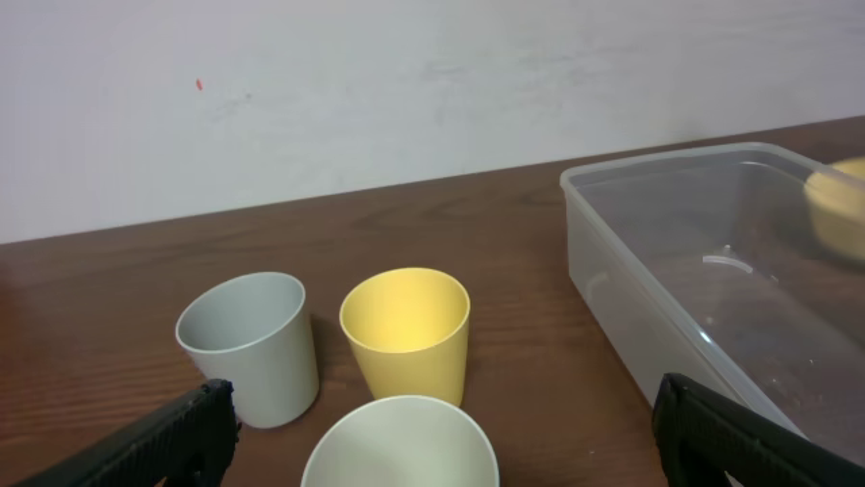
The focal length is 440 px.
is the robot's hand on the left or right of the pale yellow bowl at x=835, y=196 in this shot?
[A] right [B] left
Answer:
B
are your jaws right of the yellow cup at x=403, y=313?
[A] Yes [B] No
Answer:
A
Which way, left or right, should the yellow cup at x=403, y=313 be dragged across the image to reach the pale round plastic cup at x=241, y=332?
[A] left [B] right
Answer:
A
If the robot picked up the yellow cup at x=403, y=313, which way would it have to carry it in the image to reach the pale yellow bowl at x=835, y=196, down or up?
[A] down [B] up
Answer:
B
